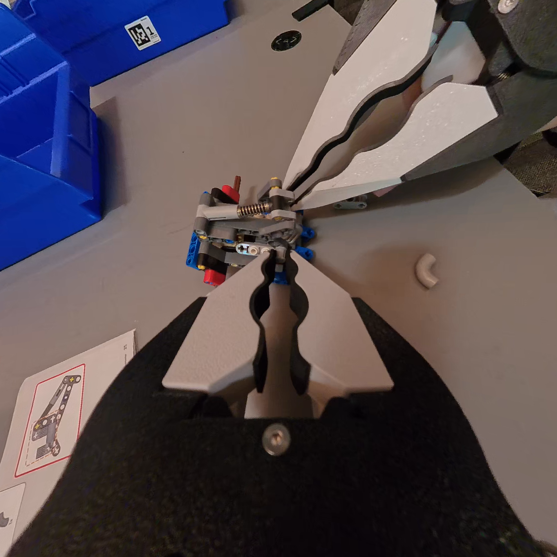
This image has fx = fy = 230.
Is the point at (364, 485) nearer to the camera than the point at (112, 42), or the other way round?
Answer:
The point at (364, 485)
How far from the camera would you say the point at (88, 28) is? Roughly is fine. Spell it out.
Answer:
Thirteen inches
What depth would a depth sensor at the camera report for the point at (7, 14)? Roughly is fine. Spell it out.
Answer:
Nine inches
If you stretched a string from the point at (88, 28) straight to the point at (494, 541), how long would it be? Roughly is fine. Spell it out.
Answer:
Twenty-four inches
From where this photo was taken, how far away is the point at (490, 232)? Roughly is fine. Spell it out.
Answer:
Six inches
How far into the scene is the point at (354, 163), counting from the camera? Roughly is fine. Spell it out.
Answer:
Five inches
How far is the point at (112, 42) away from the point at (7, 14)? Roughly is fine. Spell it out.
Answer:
Seven inches
